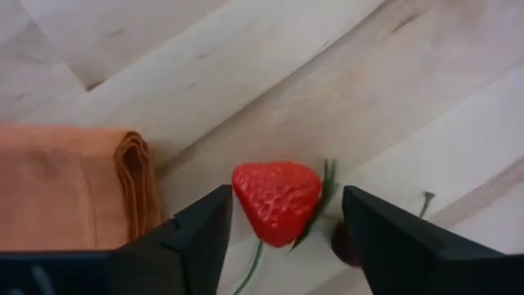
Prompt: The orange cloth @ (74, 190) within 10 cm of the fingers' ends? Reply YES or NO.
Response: YES.

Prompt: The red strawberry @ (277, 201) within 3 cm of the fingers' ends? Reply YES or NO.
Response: YES.

